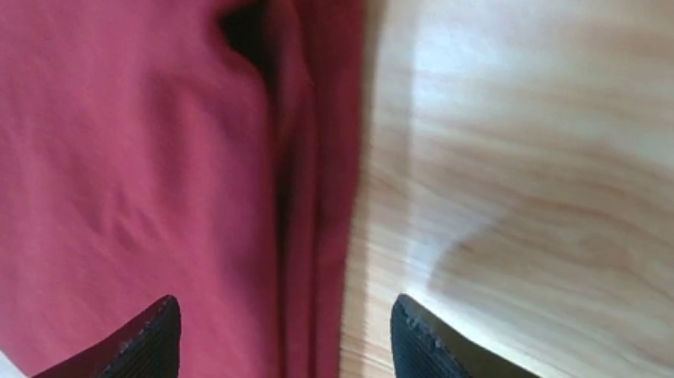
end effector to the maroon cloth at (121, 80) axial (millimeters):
38
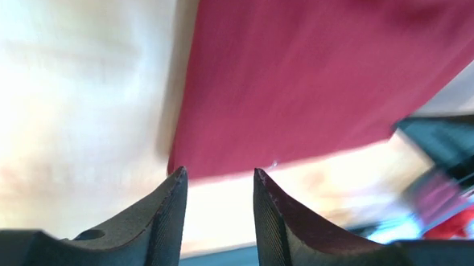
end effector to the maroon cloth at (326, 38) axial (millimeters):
89
